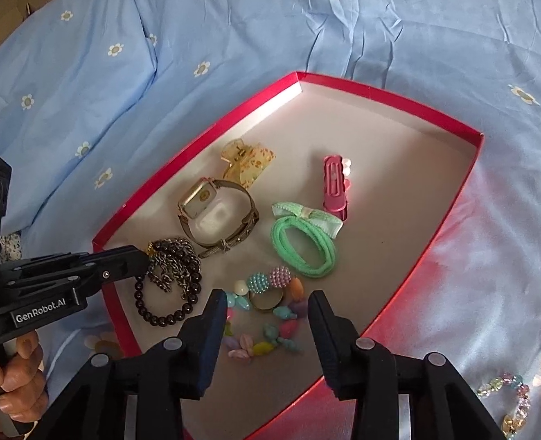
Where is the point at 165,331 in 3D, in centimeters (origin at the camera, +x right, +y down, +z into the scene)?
(-7.3, 7.7, 15.1)

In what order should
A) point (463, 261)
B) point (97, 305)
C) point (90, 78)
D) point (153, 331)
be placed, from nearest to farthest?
point (463, 261), point (153, 331), point (97, 305), point (90, 78)

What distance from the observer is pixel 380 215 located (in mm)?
154

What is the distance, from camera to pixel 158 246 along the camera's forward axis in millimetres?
181

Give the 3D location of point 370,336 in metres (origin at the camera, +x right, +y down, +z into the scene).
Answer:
(0.052, 0.059, 0.113)

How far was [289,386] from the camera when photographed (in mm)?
111

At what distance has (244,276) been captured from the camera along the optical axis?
0.521 feet

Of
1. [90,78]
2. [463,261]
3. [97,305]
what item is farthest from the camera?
[90,78]

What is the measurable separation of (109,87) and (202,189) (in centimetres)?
59.3

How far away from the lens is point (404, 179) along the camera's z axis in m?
0.16

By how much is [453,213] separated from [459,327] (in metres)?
0.08

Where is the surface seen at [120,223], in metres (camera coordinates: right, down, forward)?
(-0.142, 0.002, 0.209)

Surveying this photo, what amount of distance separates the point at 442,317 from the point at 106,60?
85.1 centimetres

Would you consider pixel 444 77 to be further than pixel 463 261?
Yes

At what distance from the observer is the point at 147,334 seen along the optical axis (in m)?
0.15

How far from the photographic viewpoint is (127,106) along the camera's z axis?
1.789 ft

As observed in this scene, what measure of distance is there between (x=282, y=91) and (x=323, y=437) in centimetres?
29.9

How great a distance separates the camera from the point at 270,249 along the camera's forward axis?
0.17m

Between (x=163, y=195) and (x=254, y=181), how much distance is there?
93 mm

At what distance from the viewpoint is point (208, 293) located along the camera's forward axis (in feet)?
0.52

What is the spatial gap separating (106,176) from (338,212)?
1.272 feet

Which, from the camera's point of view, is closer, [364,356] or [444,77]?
[364,356]

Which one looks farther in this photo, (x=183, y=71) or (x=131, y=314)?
(x=183, y=71)
